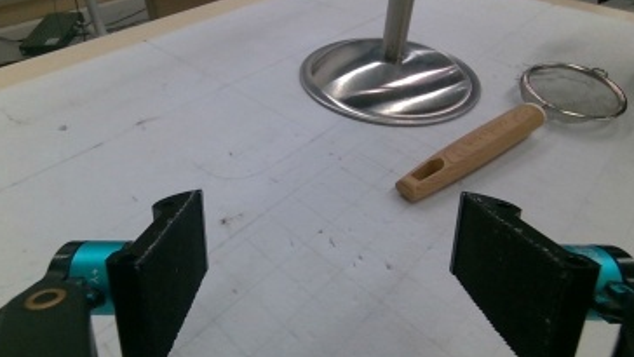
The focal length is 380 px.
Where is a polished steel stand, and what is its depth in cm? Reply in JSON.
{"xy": [385, 80], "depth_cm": 30.3}
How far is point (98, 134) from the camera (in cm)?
26.6
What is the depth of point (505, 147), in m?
0.240
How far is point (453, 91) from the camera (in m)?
0.300
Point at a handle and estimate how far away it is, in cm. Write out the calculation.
Position in the image: (493, 138)
Edge pixels: (462, 136), (480, 166)
Apparent span = √((480 − 462)² + (166 − 136)²) = 35 px
True span ≈ 2.1 cm
Depth = focal length × true span ÷ apparent span = 380 × 2.1 ÷ 35 = 22.8 cm
